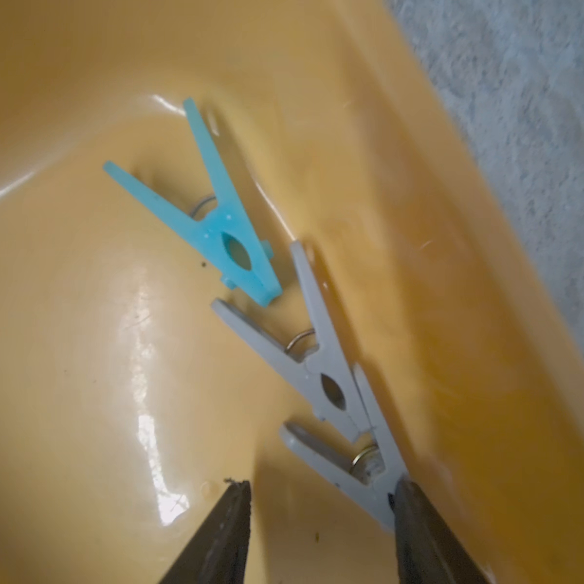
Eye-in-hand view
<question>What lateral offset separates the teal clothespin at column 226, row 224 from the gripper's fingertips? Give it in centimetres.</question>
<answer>Left 2.8 centimetres</answer>
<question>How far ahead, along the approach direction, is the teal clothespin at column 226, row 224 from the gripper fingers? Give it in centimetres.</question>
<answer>~2.9 centimetres</answer>
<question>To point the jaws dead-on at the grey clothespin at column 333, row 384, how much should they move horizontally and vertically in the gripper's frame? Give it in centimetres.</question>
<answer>Right 0.3 centimetres; up 2.2 centimetres</answer>
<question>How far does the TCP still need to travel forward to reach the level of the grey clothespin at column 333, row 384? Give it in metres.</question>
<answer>~0.019 metres</answer>
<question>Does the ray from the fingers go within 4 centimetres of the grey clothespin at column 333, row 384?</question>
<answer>Yes</answer>
